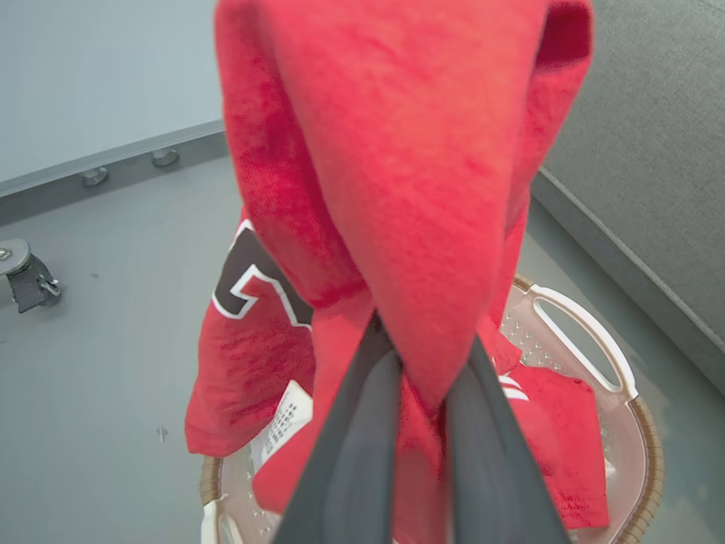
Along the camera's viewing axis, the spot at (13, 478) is 395mm out.
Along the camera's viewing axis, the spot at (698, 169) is 271mm out.
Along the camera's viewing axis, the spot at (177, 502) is 381mm out.
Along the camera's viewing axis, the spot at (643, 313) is 446mm out.
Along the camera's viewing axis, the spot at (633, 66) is 292mm out.
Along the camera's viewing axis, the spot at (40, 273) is 462mm out.
